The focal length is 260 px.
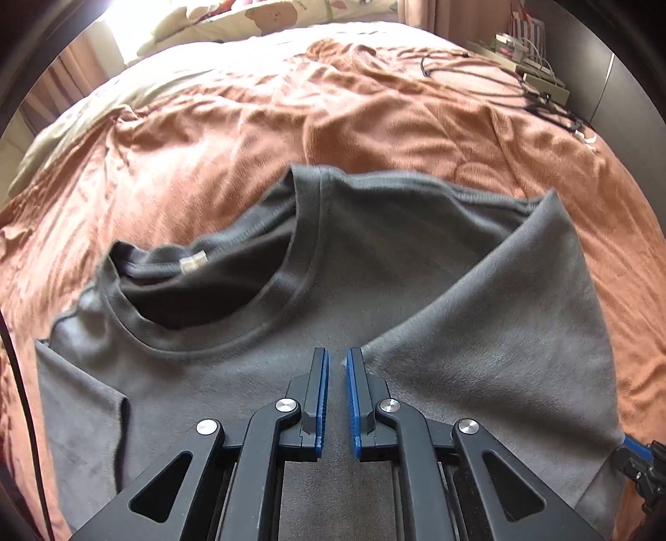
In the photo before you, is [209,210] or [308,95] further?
[308,95]

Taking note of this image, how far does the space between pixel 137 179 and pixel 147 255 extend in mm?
159

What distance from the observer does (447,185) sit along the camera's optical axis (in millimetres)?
171

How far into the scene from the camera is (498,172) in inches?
7.25

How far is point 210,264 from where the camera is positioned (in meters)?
0.16

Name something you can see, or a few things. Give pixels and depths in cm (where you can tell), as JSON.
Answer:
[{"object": "orange blanket", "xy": [249, 137], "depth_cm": 20.7}, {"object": "cluttered shelf", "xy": [525, 60]}, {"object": "patterned pillow", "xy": [249, 21]}, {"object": "small grey T-shirt", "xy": [233, 374], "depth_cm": 15.0}]

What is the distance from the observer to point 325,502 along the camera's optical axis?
111 mm

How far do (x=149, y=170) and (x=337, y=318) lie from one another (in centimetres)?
30.1

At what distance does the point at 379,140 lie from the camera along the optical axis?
189 millimetres

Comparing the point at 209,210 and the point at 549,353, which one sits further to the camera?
the point at 209,210

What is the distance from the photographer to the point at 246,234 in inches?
7.01

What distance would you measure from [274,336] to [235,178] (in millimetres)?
137

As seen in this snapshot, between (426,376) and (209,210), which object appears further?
(209,210)

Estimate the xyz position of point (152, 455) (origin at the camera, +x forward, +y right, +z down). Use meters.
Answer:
(0.123, -0.134, 0.122)

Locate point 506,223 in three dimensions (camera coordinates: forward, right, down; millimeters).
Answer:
(165, 137, -53)

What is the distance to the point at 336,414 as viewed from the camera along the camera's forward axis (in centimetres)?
13.4

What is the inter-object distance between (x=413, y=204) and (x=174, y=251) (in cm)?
18.3

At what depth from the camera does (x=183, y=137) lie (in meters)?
0.25
